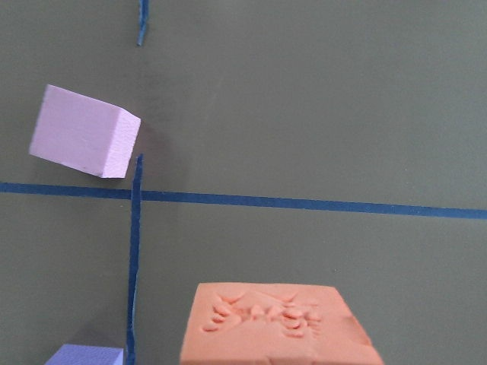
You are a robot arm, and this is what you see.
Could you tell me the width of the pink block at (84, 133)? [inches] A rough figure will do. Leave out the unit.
2
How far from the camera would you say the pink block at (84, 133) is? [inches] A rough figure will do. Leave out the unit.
11
